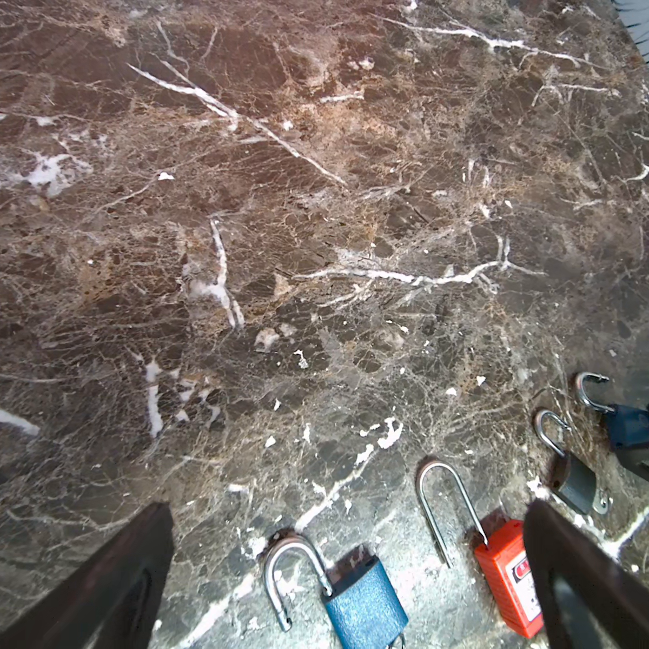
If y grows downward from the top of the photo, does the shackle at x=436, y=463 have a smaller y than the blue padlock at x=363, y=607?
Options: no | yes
yes
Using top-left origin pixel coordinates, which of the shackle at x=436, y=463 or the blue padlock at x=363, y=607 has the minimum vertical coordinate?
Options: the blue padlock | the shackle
the shackle
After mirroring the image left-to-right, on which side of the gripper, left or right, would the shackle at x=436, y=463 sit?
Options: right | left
left
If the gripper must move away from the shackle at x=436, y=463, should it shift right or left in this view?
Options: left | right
left
